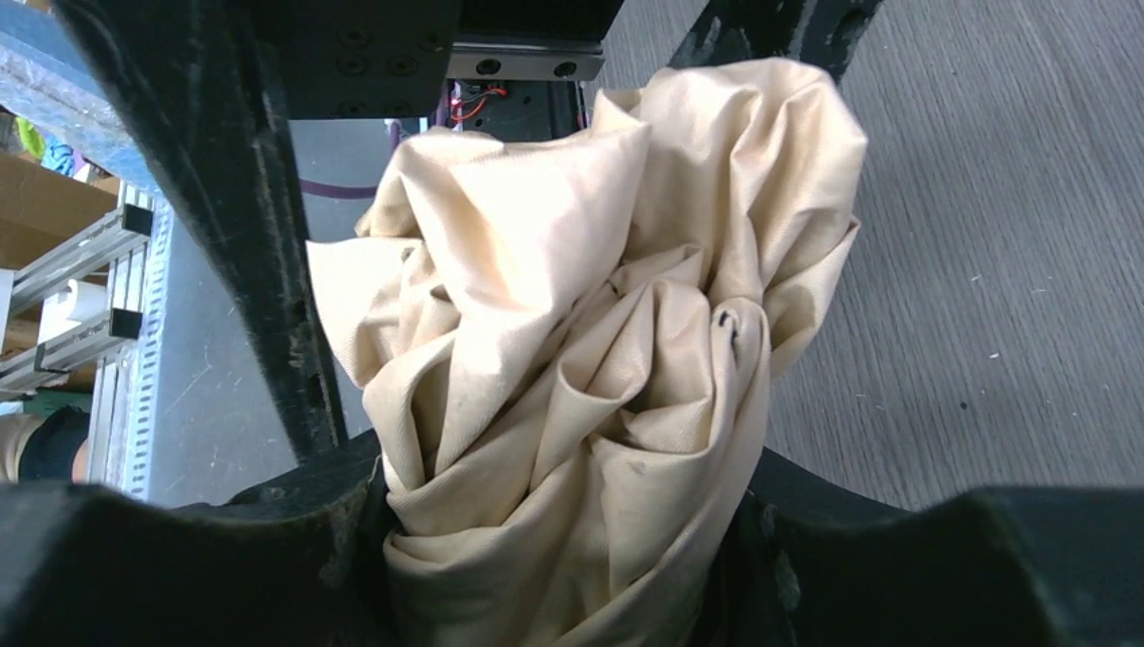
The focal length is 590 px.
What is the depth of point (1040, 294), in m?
0.241
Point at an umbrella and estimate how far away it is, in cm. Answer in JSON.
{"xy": [594, 364], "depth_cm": 6.5}
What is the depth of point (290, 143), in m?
0.080
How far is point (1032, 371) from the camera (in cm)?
23.7
